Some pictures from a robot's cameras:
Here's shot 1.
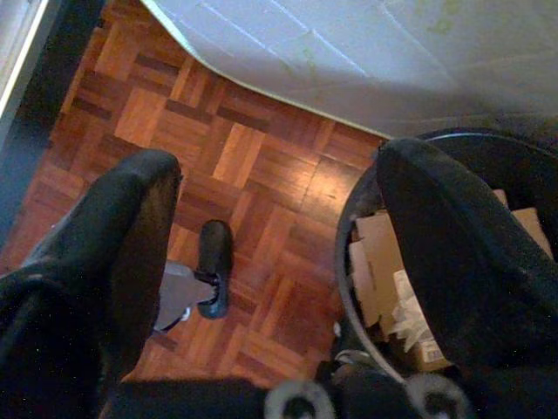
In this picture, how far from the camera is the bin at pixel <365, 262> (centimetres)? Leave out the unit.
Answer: 45.5
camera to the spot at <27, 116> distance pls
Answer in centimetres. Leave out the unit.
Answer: 76.7
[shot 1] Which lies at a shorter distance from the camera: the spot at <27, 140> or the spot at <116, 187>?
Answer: spot at <116, 187>
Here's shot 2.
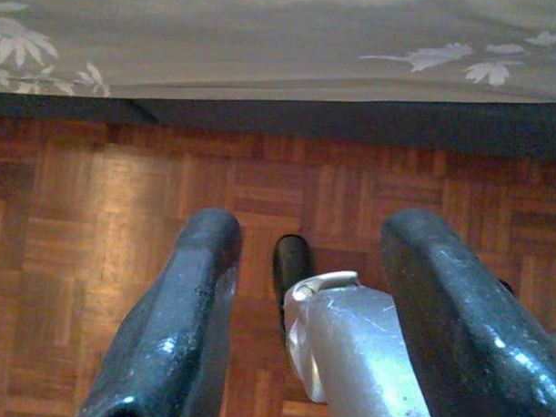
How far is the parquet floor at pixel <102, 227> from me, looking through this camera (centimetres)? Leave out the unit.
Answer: 67.6
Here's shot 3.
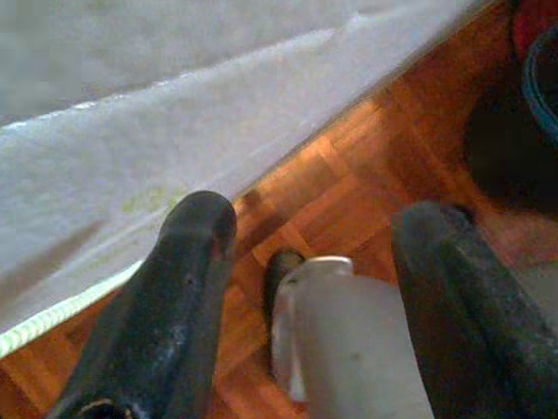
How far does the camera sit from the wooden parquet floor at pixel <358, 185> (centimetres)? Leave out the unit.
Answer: 66.4
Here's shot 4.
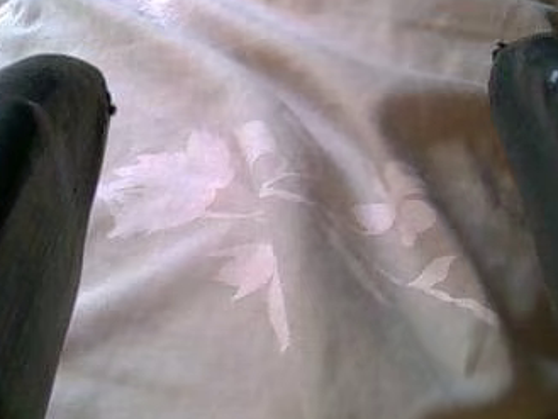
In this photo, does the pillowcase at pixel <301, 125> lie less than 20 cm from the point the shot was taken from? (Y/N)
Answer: N
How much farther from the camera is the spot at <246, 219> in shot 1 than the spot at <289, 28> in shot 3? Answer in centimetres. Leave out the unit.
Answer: 58.3
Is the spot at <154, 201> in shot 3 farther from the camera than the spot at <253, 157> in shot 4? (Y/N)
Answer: N
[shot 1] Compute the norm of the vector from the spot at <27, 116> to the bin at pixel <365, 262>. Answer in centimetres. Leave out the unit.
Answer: 77.9
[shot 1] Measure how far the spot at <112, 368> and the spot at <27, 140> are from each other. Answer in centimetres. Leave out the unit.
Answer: 91.3
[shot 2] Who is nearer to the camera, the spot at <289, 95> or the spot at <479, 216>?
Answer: spot at <289, 95>
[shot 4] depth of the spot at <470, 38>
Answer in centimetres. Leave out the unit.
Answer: 28.1
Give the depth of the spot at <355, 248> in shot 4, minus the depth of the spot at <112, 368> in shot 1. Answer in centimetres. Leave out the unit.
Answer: 16.6
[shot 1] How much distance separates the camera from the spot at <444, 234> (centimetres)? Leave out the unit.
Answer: 6.9
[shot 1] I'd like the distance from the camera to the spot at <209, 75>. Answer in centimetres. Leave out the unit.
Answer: 74.6
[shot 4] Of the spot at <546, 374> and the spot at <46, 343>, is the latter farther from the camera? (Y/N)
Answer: N
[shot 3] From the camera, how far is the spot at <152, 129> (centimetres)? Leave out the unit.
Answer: 12.1
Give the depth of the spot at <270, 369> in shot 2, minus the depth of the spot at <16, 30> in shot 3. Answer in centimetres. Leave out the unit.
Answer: 61.2
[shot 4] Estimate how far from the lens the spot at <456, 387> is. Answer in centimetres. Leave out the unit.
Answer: 19.9
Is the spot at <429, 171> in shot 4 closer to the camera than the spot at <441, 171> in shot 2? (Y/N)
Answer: Y
